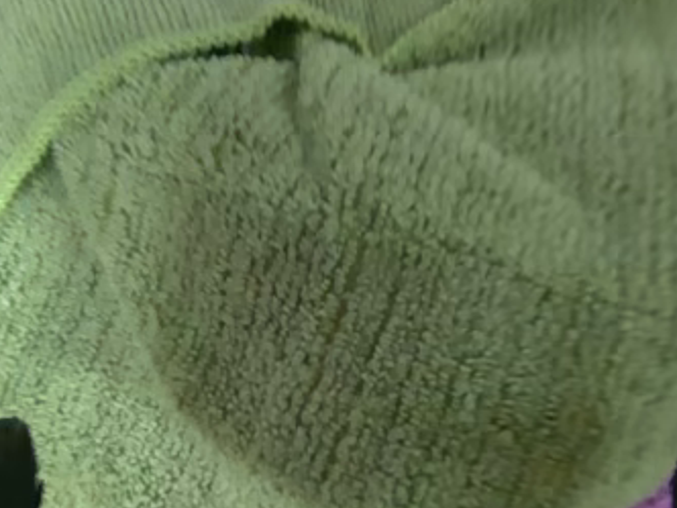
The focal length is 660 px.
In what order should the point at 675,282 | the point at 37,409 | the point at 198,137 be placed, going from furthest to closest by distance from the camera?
the point at 37,409 > the point at 198,137 > the point at 675,282

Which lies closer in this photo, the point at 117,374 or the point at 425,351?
the point at 425,351

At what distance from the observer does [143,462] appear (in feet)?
0.452

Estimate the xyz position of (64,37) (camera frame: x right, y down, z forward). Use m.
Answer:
(-0.059, -0.046, 0.141)

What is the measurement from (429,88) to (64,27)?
3.14 inches

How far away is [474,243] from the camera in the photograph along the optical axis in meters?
0.110

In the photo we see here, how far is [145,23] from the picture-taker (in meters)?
0.136

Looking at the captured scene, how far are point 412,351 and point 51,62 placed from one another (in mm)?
97

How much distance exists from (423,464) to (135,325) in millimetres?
64

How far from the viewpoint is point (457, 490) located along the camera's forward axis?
0.111 meters

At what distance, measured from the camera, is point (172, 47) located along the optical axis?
0.131 metres

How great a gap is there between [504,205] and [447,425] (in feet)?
0.126

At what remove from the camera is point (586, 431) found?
10.6 cm

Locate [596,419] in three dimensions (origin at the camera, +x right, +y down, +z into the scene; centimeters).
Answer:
(4.1, 2.6, 10.5)

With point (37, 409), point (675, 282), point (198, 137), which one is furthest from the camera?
point (37, 409)

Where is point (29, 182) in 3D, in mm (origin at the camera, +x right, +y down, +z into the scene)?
(-68, -16, 146)

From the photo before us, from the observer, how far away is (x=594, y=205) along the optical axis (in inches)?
4.36

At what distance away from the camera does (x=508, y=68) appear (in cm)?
13.1

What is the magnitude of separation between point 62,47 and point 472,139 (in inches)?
3.49

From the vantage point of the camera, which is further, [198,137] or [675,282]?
[198,137]

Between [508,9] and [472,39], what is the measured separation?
11 millimetres

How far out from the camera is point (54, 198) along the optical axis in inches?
5.67

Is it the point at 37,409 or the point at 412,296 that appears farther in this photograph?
the point at 37,409
